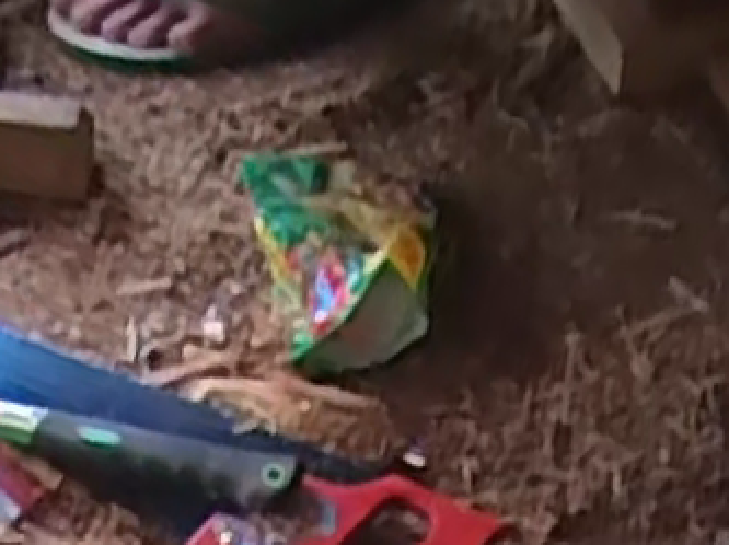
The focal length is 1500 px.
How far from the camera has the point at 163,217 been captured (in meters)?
0.965

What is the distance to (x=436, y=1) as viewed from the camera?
107.4 centimetres

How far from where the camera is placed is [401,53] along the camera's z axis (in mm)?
1082

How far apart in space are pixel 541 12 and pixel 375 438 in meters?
0.398

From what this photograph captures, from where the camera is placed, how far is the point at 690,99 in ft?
3.224

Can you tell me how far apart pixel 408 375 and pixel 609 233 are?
0.158m

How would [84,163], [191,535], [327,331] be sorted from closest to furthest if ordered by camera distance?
[191,535], [327,331], [84,163]

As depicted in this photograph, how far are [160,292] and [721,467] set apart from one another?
0.348 metres

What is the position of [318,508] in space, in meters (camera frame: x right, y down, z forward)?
(-0.024, 0.124, 0.780)

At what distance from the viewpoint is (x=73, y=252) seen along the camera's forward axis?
0.929 m

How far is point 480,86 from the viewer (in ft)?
3.387

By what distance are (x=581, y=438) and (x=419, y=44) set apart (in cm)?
35.9

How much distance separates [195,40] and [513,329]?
317 millimetres

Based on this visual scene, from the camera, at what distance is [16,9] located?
1146 mm

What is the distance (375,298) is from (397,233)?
5.0cm

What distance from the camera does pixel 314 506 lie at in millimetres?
781

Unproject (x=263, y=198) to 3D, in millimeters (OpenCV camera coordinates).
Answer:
(-64, -47, 952)

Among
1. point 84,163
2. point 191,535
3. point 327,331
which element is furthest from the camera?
point 84,163

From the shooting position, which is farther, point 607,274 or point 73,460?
point 607,274

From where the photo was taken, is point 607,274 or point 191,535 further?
point 607,274

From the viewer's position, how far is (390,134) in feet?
3.314

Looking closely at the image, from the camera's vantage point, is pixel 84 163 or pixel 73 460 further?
pixel 84 163

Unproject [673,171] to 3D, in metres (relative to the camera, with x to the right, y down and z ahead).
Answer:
(0.194, -0.063, 0.953)
